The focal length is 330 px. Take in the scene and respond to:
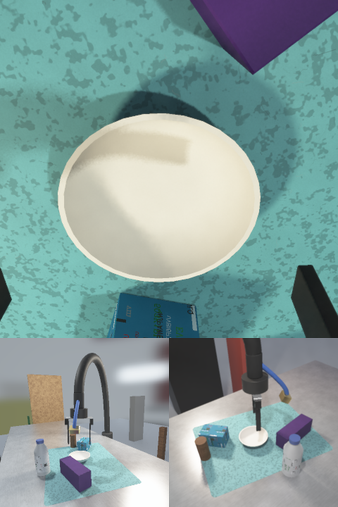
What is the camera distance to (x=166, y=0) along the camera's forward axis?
152 millimetres

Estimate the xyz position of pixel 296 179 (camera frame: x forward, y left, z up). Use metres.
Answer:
(0.198, -0.078, -0.006)

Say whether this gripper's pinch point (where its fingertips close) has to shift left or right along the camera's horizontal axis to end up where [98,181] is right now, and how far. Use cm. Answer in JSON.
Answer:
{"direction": "left", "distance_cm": 3.3}

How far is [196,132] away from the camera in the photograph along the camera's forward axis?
167mm

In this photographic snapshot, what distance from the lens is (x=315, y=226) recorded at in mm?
215

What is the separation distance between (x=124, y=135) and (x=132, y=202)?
4.7cm

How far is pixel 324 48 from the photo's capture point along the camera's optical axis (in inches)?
6.40

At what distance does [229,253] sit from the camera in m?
0.190

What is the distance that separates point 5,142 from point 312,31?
0.170m

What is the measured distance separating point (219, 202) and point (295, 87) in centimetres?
7.6

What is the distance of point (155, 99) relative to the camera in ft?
0.569

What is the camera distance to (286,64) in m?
0.166

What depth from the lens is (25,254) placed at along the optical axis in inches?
8.71

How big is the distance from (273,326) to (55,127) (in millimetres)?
224

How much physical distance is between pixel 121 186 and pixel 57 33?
8.7 cm

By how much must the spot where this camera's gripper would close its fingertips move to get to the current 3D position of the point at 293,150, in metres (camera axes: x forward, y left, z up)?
(0.078, -0.078, 0.049)

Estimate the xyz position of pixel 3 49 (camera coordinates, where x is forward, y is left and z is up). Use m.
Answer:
(0.161, 0.080, 0.058)

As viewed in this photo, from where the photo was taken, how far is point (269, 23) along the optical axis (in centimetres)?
10.0

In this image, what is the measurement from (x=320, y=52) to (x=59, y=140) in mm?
145

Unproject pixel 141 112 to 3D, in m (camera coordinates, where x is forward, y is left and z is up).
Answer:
(0.177, 0.015, 0.030)
